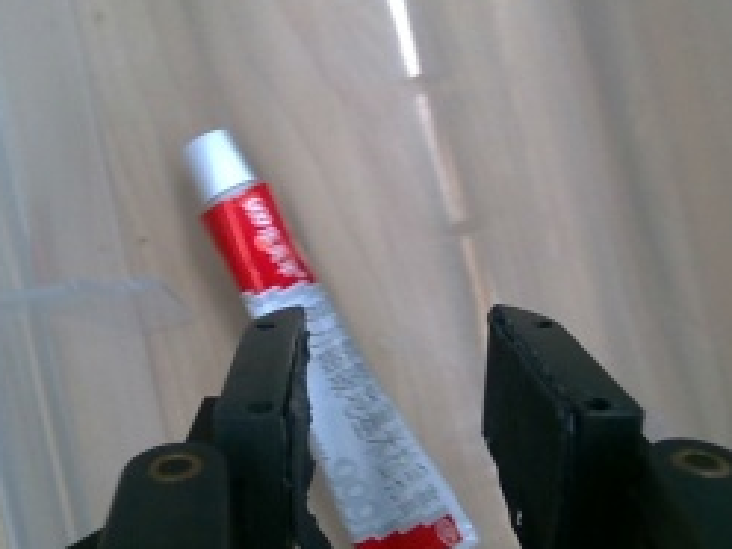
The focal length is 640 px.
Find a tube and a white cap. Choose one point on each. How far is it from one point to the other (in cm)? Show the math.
Tube: at (402, 518), depth: about 17.4 cm
White cap: at (222, 172), depth: about 17.2 cm
Difference across the image: about 10.5 cm
Depth difference = 17.4 - 17.2 = 0.2 cm
Total distance = sqrt(difference across the image^2 + depth difference^2) = sqrt(10.5^2 + 0.2^2) = 10.5 cm
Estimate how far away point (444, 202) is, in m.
0.20
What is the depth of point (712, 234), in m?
0.21
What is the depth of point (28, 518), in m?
0.17
